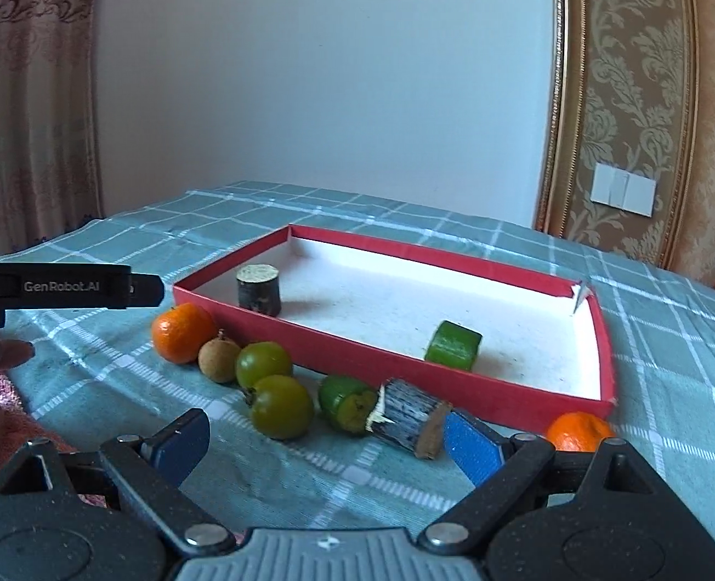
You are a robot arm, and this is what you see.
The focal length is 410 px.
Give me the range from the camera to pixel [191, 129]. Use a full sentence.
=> Pixel [191, 129] appears at a camera distance of 951 millimeters.
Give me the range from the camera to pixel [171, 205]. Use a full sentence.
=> Pixel [171, 205] appears at a camera distance of 633 millimeters.
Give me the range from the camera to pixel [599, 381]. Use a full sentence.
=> Pixel [599, 381] appears at a camera distance of 234 millimeters.
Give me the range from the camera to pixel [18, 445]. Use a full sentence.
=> Pixel [18, 445] appears at a camera distance of 141 millimeters.
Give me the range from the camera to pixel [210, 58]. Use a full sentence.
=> Pixel [210, 58] appears at a camera distance of 871 millimeters.
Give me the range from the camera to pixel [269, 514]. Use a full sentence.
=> Pixel [269, 514] appears at a camera distance of 157 millimeters.
